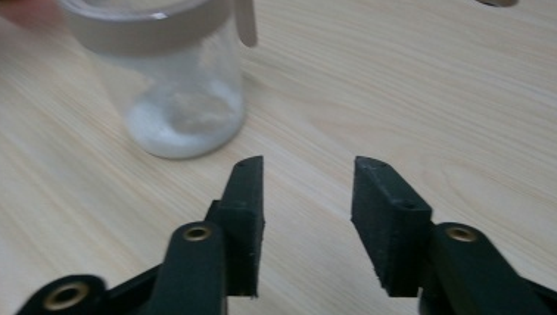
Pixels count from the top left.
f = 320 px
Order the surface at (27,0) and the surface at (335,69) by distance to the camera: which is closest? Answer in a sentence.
The surface at (335,69) is closer.
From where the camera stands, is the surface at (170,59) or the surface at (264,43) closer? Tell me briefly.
The surface at (170,59), I think.
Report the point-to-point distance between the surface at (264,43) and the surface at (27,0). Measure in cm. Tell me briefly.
Estimated: 25cm.
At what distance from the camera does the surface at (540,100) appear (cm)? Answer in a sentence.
I'd say 23cm.
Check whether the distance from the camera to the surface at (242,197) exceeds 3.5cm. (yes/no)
yes
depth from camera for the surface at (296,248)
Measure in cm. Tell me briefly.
Looks like 16cm.
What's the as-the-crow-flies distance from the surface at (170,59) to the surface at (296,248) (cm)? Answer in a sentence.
It's about 11cm.
